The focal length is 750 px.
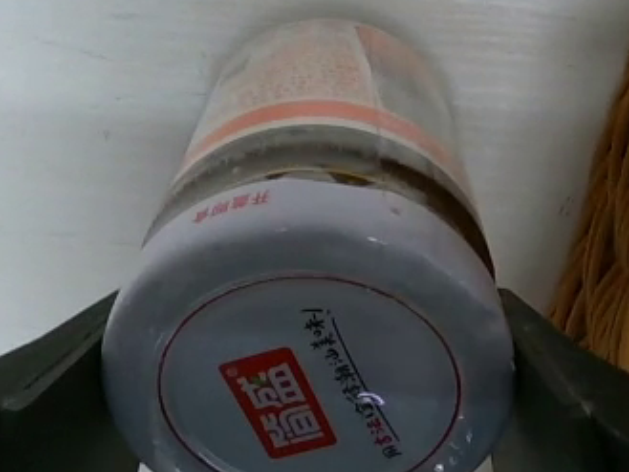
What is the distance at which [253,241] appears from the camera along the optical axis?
99 mm

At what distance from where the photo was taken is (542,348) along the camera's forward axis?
10.6 centimetres

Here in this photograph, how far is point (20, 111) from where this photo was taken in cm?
19.1

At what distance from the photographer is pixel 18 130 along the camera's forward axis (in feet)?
0.64

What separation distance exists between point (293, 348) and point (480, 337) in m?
0.03

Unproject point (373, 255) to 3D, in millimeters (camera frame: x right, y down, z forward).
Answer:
(8, 2, 99)

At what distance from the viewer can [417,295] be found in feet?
0.33

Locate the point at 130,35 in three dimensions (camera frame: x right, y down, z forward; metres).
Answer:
(-0.044, -0.048, 0.180)

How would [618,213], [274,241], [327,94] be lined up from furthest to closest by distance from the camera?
[618,213] > [327,94] > [274,241]

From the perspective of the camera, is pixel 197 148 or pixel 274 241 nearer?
pixel 274 241

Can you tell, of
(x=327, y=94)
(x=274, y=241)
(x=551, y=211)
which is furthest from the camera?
(x=551, y=211)

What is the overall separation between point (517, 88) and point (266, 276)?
0.353 feet

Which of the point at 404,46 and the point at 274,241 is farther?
the point at 404,46

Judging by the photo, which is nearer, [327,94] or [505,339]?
[505,339]

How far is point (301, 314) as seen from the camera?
0.10 metres

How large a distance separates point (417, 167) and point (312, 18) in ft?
0.24

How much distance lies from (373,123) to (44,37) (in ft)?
0.32

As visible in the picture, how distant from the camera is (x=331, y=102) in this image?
0.418 feet

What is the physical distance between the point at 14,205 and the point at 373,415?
0.440ft

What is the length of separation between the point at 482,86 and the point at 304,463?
0.347ft

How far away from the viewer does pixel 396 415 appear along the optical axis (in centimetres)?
11.2

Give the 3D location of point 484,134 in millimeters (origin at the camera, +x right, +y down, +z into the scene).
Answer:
(43, -26, 189)

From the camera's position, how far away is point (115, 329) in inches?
4.24
